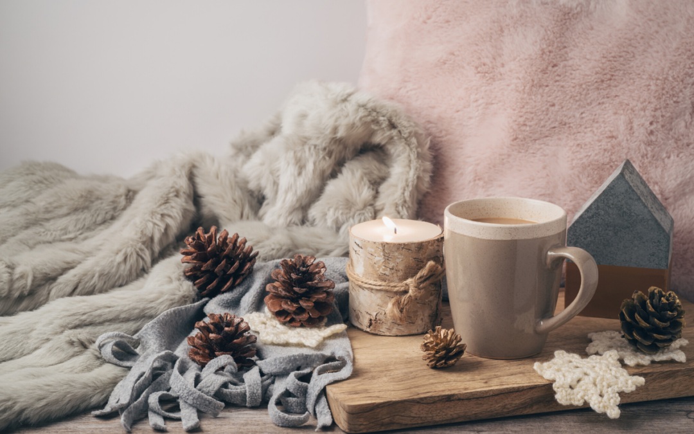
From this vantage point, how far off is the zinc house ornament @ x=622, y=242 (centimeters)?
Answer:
53.1 centimeters
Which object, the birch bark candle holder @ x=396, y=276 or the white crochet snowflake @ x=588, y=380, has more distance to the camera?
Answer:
the birch bark candle holder
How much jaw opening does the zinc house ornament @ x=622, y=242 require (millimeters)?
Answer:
92 millimeters
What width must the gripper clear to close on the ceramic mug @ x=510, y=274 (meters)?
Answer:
0.119 meters
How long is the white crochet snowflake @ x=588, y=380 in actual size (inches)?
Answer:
3.1 inches
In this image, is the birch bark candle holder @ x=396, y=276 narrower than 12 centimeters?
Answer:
yep
